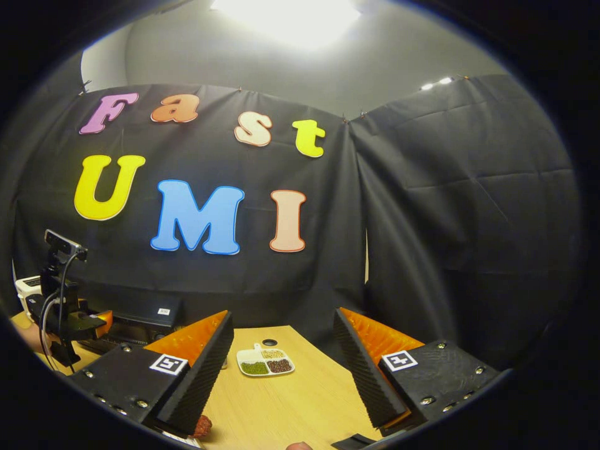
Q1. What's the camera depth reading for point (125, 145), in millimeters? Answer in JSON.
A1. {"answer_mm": 561}

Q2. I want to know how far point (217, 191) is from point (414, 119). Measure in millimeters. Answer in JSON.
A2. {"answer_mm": 1052}

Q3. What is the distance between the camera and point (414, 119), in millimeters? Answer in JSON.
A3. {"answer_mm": 789}

